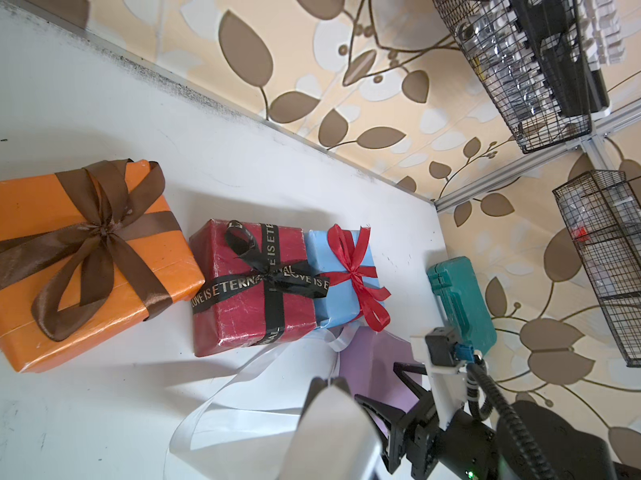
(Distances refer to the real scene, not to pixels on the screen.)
From the spot at <128, 403> to the spot at <377, 259> it is 47.7 cm.
The scene depth at the spot at <569, 54> is 28.0 cm.
Between the spot at <128, 403> and the spot at <325, 123>, the more distant from the lens is the spot at <325, 123>.
Between the spot at <418, 329> and the spot at <17, 287>, the one more in the foreground is the spot at <17, 287>.
The spot at <325, 123> lies at a distance from the spot at <569, 54> of about 39.3 cm.
Measured from the camera, the spot at <413, 255> is 71.2 cm away.
